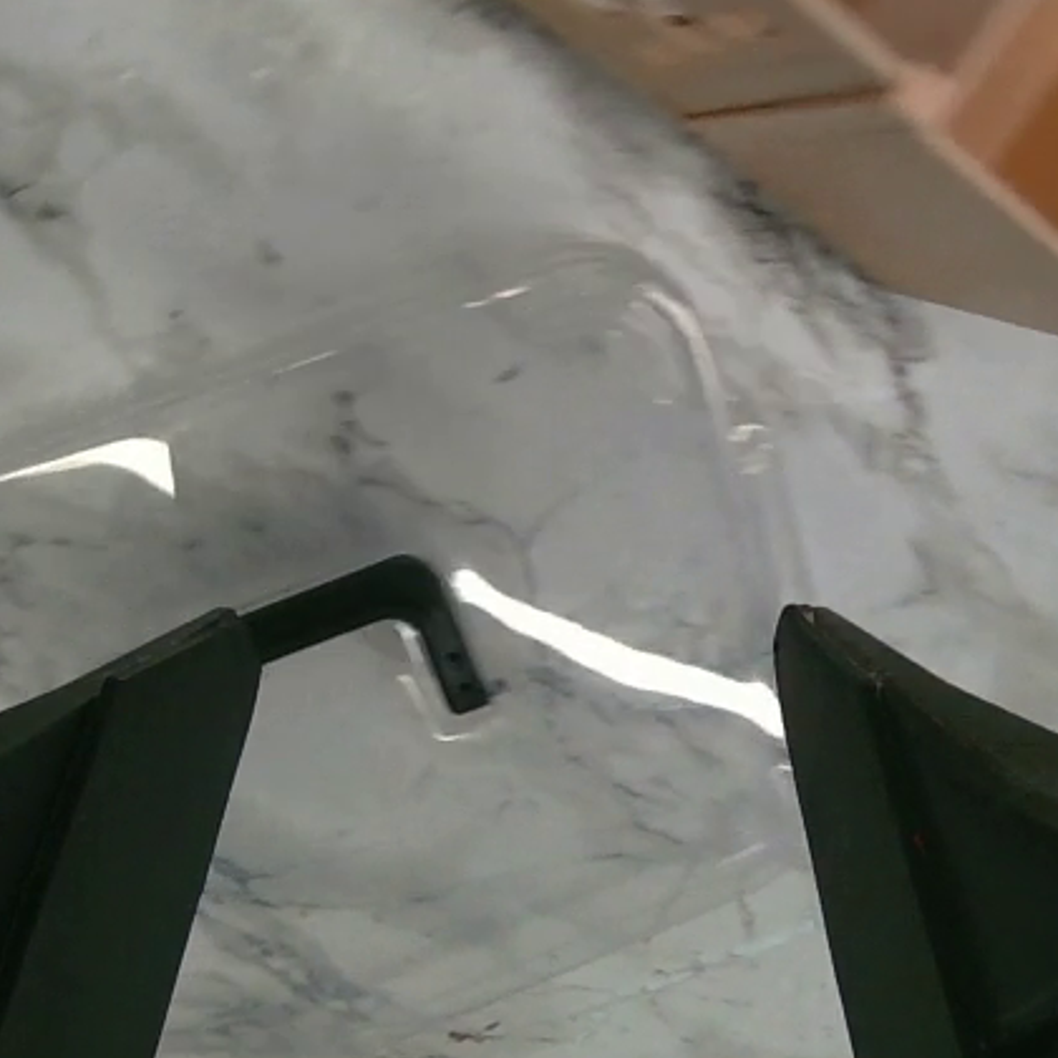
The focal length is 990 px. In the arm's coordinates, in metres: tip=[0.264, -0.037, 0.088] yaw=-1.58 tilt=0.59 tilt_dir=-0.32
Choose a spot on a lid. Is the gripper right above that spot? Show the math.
Lid: pixel (532, 429)
Going straight down, the gripper lands at: (455, 479)
Offset right in the picture: about 0.018 m
Offset up in the picture: about 0.010 m
Picture right, in the arm's axes = (cos(yaw), sin(yaw)) = (cos(-1.58), sin(-1.58)) = (-0.009, -1.000)
Picture up, in the arm's axes = (-sin(yaw), cos(yaw)) = (1.000, -0.009)
Move = offset right * picture right + offset up * picture up = 0.018 * (-0.009, -1.000) + 0.010 * (1.000, -0.009) = (0.010, -0.018) m
Goal = tip + move = (0.264, -0.037) + (0.010, -0.018) = (0.274, -0.055) m
Distance to move = sqrt(0.010^2 + (-0.018)^2) = 0.021 m
Lined up (within 0.02 m)? 0.021 >= 0.02, so no
